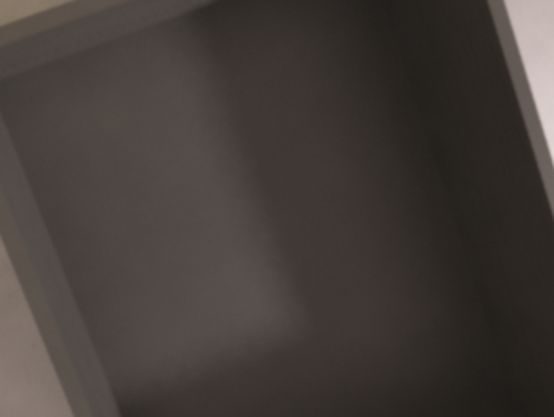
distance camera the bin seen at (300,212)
265 millimetres
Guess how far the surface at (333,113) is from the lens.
264 millimetres
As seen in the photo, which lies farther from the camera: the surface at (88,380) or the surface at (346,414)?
The surface at (346,414)
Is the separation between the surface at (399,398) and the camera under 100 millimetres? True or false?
False
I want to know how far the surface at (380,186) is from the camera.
270 millimetres
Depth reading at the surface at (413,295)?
277 millimetres
